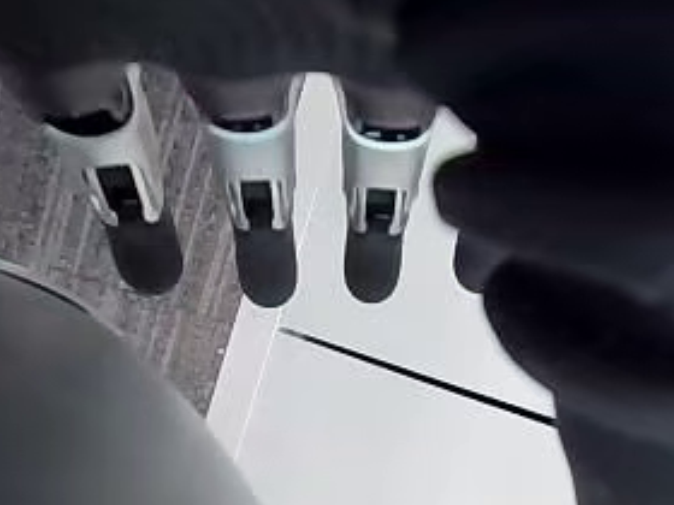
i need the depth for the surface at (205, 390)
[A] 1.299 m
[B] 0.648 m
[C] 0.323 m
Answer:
B
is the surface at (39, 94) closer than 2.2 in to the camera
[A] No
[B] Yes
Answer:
A
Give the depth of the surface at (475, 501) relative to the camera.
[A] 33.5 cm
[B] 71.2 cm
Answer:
A
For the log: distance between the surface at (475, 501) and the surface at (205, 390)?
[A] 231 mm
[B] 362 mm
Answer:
B
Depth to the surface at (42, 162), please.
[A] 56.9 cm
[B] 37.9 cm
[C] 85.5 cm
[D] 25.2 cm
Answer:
A
